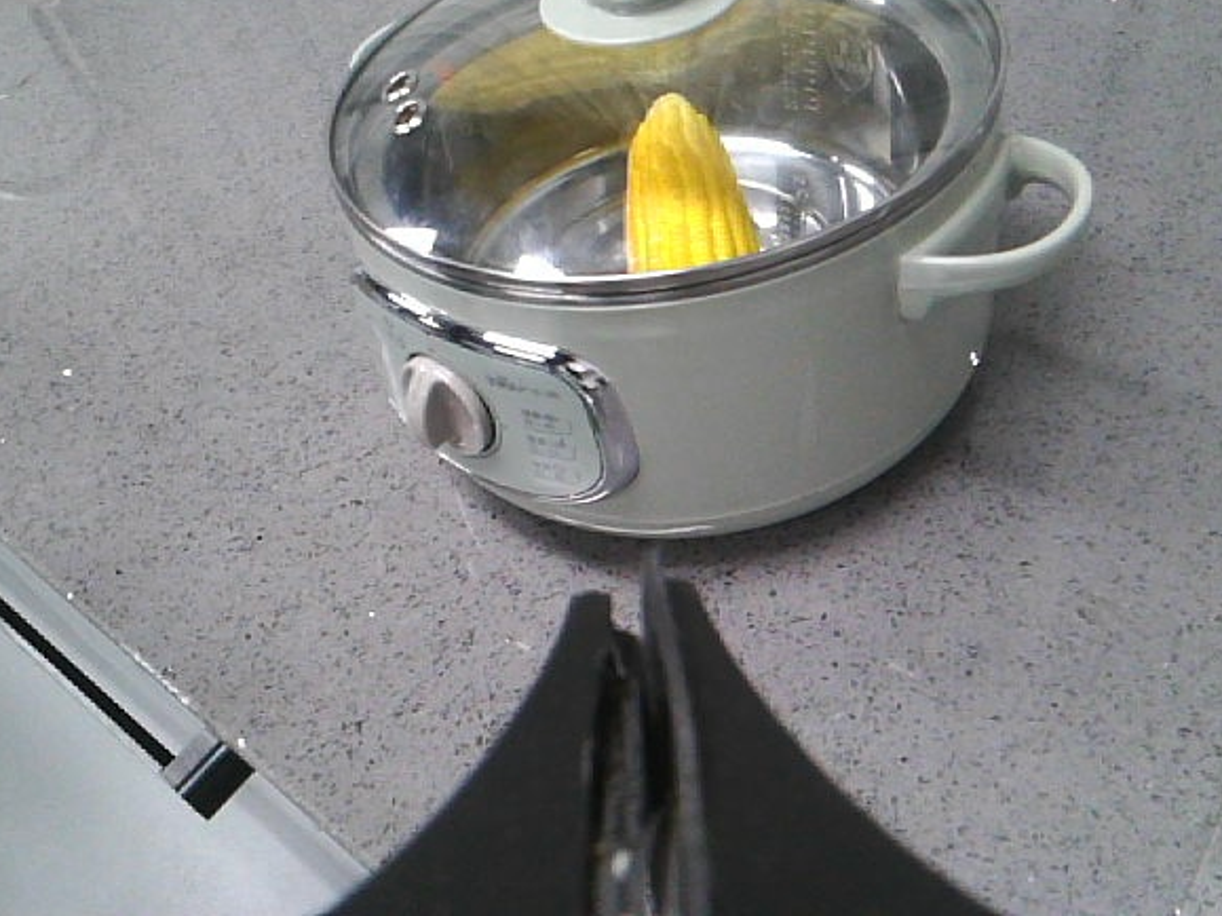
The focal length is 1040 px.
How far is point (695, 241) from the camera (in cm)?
37.6
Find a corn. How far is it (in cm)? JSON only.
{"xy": [691, 186], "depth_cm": 40.1}
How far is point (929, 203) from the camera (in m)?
0.308
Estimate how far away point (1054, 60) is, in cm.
58.9
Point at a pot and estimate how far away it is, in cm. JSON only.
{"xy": [686, 349], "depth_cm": 30.8}
